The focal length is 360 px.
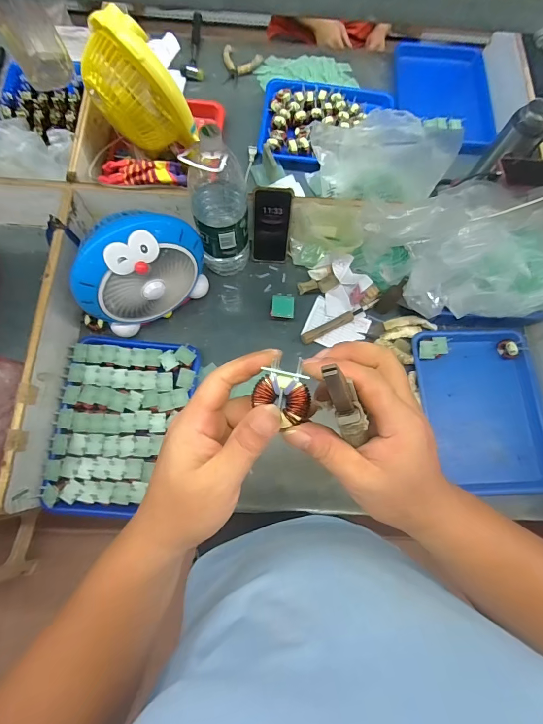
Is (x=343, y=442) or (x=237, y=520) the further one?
(x=237, y=520)

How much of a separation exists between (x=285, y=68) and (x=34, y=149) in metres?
0.69

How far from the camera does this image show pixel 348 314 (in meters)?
0.78

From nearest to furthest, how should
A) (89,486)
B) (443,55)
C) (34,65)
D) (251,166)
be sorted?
(34,65)
(89,486)
(251,166)
(443,55)

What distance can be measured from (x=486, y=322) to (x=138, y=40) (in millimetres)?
888

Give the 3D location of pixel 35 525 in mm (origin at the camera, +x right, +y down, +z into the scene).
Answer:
(-831, 577, 1271)

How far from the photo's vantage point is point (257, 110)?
922 millimetres

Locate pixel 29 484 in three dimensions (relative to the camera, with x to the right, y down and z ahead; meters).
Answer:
(-0.424, 0.216, 0.633)

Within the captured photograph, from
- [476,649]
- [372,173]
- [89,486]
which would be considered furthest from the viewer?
[372,173]

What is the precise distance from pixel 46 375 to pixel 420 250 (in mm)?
697

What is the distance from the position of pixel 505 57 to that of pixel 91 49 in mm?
1037

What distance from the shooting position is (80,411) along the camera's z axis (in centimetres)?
68.3

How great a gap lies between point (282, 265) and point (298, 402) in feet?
2.09

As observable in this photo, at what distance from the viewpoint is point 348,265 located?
78.5cm

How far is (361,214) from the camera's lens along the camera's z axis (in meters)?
0.67

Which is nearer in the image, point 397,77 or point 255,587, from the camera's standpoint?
point 255,587

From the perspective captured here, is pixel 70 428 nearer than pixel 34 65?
No

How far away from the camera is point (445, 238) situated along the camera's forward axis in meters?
0.59

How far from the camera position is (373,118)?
2.309 ft

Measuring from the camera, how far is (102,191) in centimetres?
74.0

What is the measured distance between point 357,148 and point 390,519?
72.3 centimetres

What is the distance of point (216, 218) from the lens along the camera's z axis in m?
0.70

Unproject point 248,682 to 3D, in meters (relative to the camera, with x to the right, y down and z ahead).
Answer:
(-0.014, 0.193, 0.217)
